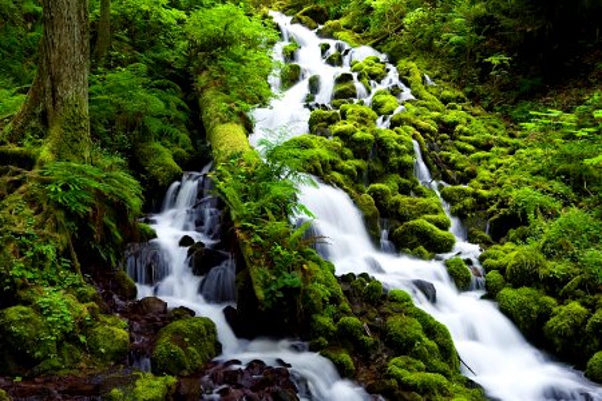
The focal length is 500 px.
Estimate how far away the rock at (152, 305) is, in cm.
618.8
